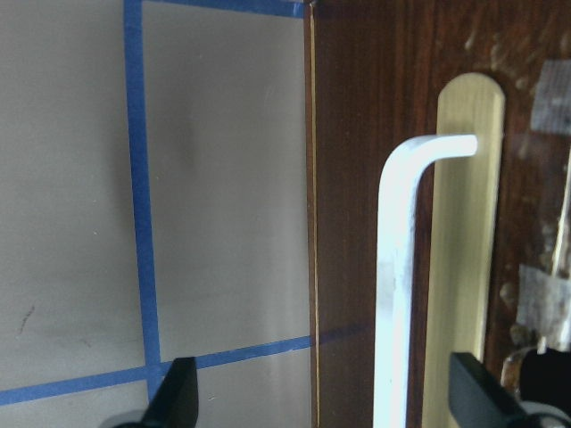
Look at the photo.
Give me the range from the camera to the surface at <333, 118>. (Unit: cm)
25.1 cm
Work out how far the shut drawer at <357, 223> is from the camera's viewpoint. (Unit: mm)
237 mm
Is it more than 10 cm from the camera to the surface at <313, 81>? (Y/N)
Y
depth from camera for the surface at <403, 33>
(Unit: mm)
179 mm
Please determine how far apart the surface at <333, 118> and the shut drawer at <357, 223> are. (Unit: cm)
6.6 cm
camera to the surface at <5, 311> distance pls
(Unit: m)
0.243 m
